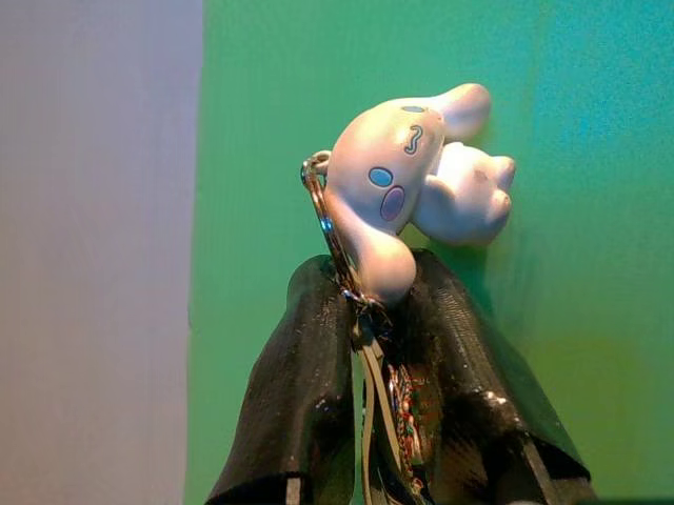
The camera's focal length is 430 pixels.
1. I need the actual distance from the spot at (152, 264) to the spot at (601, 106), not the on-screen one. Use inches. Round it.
7
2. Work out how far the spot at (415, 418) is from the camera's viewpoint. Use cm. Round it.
8
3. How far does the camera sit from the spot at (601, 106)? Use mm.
103
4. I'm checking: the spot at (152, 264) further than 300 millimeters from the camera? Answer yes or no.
no
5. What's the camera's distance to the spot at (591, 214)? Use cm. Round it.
10
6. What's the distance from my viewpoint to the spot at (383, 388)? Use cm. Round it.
8
